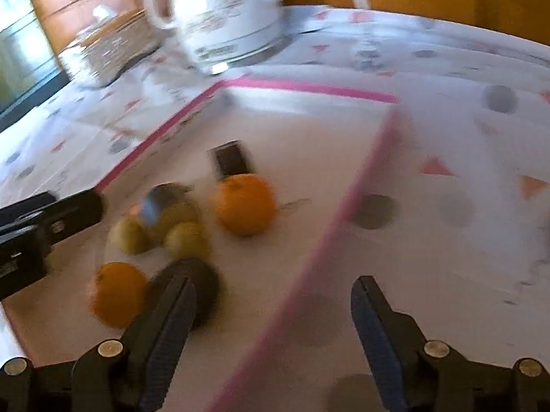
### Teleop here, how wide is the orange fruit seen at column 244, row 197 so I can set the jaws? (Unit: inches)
My estimate is 1.5 in.

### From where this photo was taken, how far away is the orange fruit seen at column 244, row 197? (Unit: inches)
Close to 7.9 in.

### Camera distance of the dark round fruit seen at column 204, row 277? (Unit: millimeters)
Depth: 173 mm.

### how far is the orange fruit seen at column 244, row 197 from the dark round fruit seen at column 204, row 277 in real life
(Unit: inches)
Best guess: 2.1 in.

